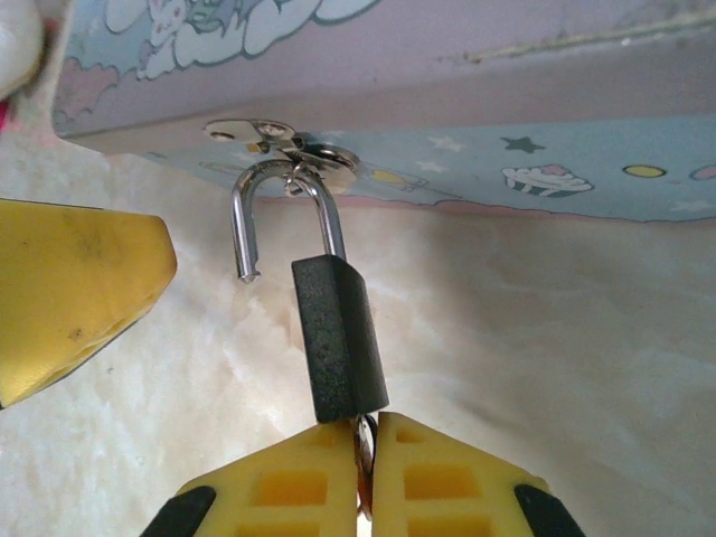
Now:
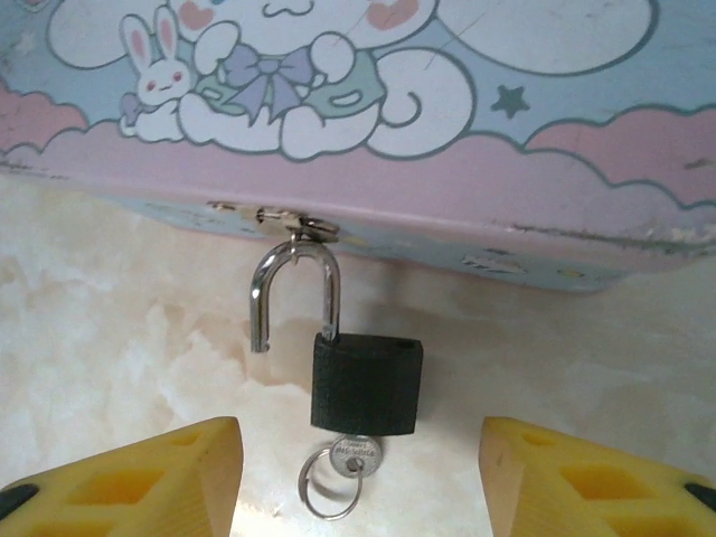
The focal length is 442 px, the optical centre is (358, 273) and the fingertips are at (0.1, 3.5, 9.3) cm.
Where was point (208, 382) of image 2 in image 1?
[260, 347]
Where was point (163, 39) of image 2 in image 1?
out of view
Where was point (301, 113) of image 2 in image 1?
[262, 6]
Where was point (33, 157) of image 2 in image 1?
[87, 118]
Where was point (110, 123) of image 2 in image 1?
[131, 72]
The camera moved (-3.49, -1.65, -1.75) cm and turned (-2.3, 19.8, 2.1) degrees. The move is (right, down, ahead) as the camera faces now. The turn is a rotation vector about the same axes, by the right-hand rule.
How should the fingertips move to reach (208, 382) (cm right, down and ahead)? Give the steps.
Same point in image 1: (260, 347)
Lens distortion: small
Corrected for the turn = (260, 347) rotated by (2.3, -19.8, -2.1) degrees = (83, 346)
Disparity in x = 83 - 208 = -125 px
Pixels from centre = 83 - 358 = -275 px
Depth = (focal length × move right - pixels from centre × move ahead) / disparity = (442 × (-3.49) - (-275) × (-1.75)) / (-125) = (-1542.58 - 481.25) / (-125) = -2023.83 / (-125) = 16.2 cm
Right of the camera = (x - centre x) × depth / focal length = (208 - 358) × 16.2 / 442 = -5.5 cm
Down from the camera = (y - centre y) × depth / focal length = (382 - 273) × 16.2 / 442 = 4.0 cm
Offset = (right, down, depth) - fingertips = (-5.5, 4.0, 16.2) - (0.1, 3.5, 9.3) = (-5.6, 0.5, 6.9) cm
Would closing now pinch that exact spot? no
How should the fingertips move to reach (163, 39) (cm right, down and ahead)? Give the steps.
Same point in image 1: out of view, so can't triangulate
Depth by eye ≈ 9.5 cm
Right of the camera = (x - centre x) × depth / focal length = (163 - 358) × 9.5 / 442 = -4.2 cm
Down from the camera = (y - centre y) × depth / focal length = (39 - 273) × 9.5 / 442 = -5.0 cm
Offset = (right, down, depth) - fingertips = (-4.2, -5.0, 9.5) - (0.1, 3.5, 9.3) = (-4.3, -8.5, 0.2) cm
Would closing now pinch that exact spot? no
